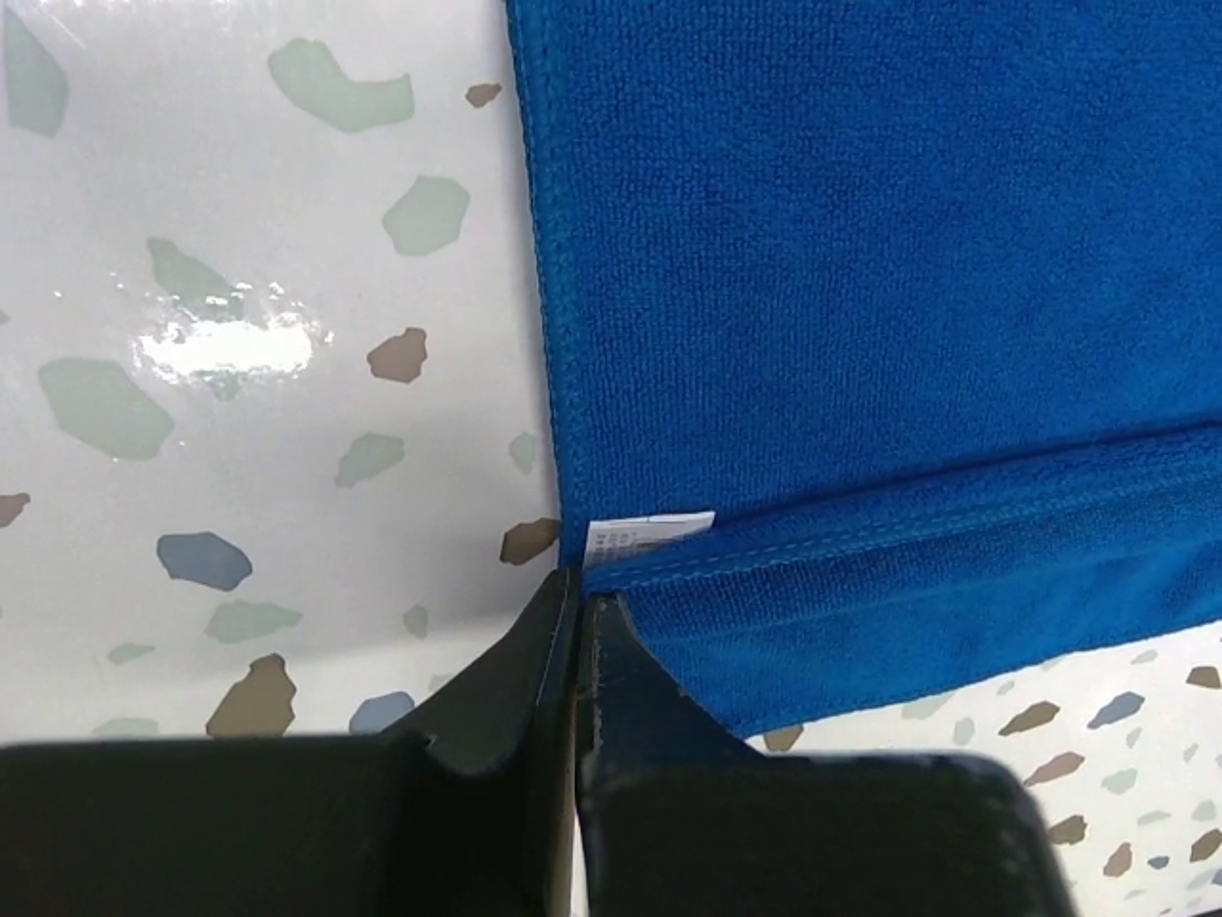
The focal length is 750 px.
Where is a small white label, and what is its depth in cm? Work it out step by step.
Location: (613, 539)
Edge pixels: (586, 545), (713, 516)
Size in pixels = √((713 − 586)² + (545 − 516)²) = 130 px
Real size ≈ 2.6 cm
Depth = focal length × real size ÷ size in pixels = 750 × 2.6 ÷ 130 = 15.0 cm
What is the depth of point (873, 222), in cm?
13.0
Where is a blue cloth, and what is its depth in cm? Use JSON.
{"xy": [881, 256], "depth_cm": 13.3}
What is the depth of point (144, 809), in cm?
3.2
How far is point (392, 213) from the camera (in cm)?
11.5
